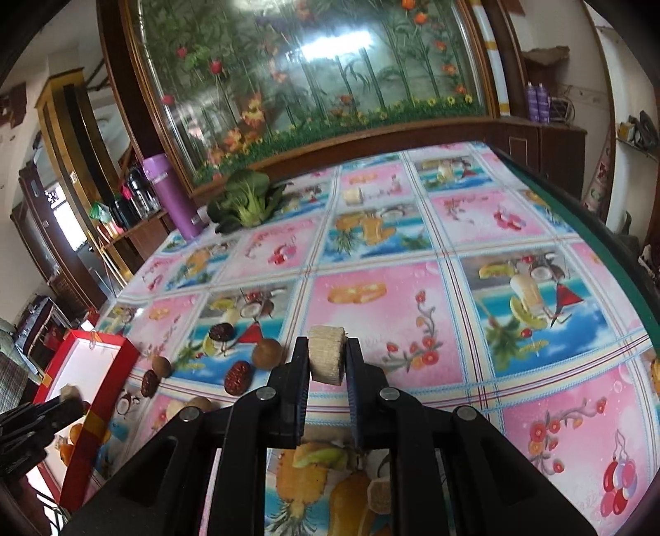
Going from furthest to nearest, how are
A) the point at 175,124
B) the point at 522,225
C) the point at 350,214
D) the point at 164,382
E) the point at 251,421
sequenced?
the point at 175,124
the point at 350,214
the point at 522,225
the point at 164,382
the point at 251,421

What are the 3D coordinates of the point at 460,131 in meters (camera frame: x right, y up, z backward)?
(0.658, 0.725, -0.968)

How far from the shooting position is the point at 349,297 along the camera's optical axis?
231mm

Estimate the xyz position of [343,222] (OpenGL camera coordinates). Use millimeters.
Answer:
(23, 79, -349)

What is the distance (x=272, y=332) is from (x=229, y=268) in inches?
6.54

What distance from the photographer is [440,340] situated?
167 millimetres

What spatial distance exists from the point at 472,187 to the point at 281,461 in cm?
41.1

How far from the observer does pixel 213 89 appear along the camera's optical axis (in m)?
1.00

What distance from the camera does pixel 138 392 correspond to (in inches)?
8.00

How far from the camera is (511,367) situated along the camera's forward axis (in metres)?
0.13

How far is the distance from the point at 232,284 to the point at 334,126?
1.16 metres

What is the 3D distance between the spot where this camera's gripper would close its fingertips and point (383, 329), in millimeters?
75

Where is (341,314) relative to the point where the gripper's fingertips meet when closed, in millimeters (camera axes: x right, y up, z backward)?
(11, 6, -87)

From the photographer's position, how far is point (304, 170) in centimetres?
121.2

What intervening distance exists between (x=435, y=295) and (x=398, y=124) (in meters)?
1.18

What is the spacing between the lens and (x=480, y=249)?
0.22 meters

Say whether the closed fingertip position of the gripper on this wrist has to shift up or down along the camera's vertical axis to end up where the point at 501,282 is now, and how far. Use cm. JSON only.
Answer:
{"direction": "up", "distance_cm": 3.3}

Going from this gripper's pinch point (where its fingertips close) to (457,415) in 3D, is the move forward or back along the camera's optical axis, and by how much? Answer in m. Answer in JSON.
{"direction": "back", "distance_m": 0.068}

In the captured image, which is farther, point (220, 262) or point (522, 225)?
point (220, 262)

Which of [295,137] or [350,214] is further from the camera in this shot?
[295,137]

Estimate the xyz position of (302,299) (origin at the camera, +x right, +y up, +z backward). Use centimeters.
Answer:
(-2.3, -2.0, -24.6)

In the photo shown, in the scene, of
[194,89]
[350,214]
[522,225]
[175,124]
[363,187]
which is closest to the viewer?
[522,225]

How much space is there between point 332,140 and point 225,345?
1169mm

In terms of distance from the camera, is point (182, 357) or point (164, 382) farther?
point (182, 357)

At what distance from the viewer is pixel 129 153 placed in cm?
137.6

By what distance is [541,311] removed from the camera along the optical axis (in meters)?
0.15

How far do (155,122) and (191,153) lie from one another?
34.7 centimetres
